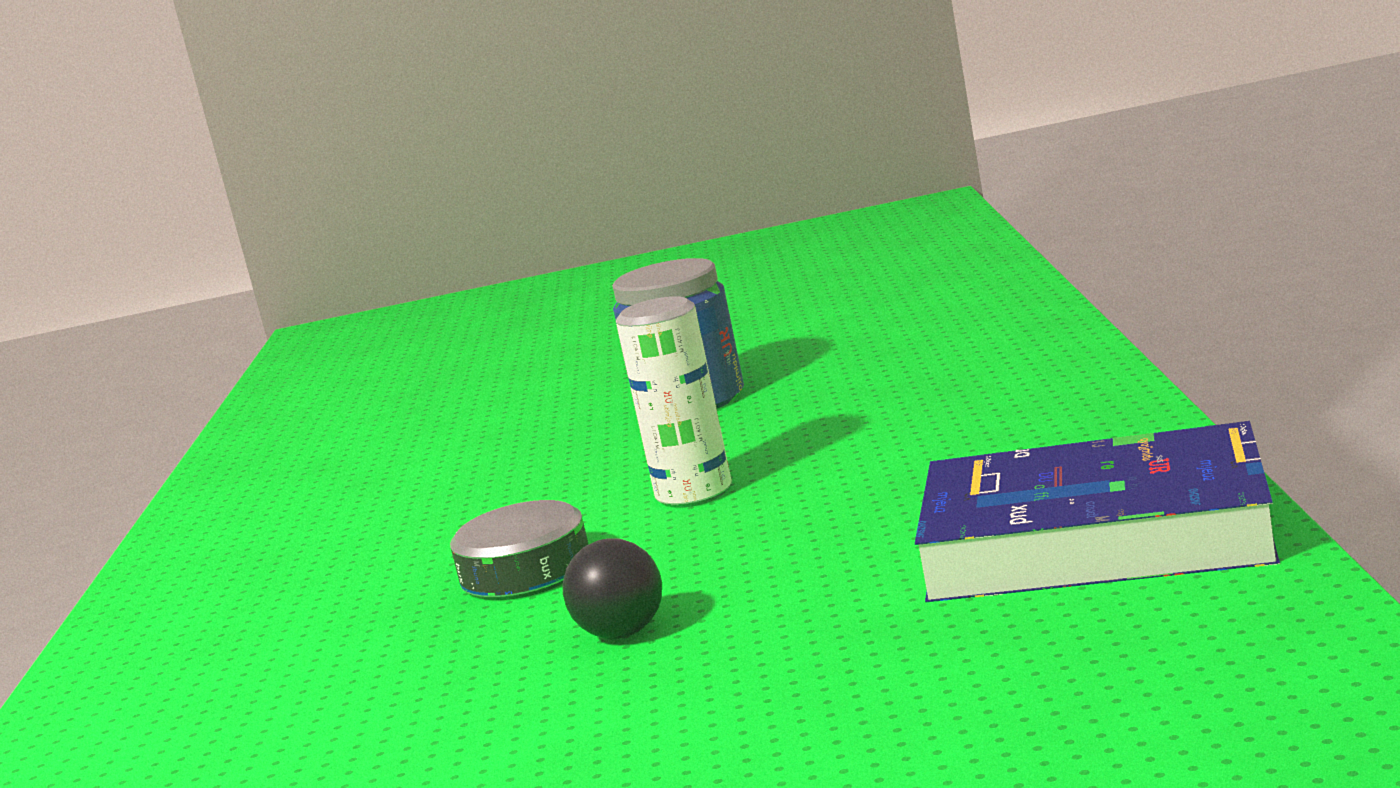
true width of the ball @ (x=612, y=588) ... 55 mm
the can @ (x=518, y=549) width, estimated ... 83 mm
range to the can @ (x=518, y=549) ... 1148 mm
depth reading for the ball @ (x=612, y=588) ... 1039 mm
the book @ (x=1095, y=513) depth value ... 1011 mm
